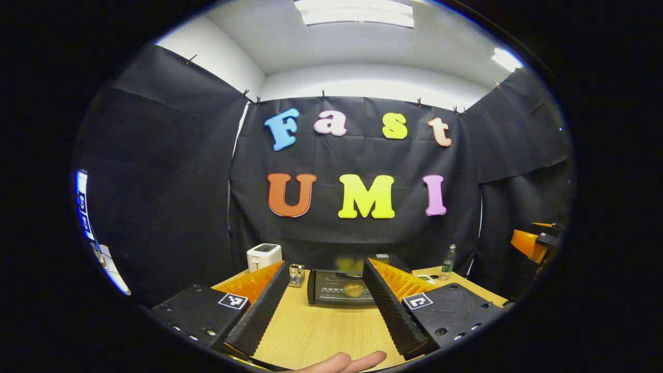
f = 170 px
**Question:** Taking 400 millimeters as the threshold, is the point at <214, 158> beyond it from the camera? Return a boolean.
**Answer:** true

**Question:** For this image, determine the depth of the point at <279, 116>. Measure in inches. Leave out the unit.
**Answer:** 41.4

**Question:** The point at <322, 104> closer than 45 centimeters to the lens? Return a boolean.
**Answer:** false

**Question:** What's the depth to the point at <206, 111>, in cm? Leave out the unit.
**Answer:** 69.9

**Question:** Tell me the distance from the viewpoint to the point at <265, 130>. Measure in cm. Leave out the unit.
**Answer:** 104.5

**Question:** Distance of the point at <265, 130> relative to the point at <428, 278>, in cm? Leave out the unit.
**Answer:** 138.0

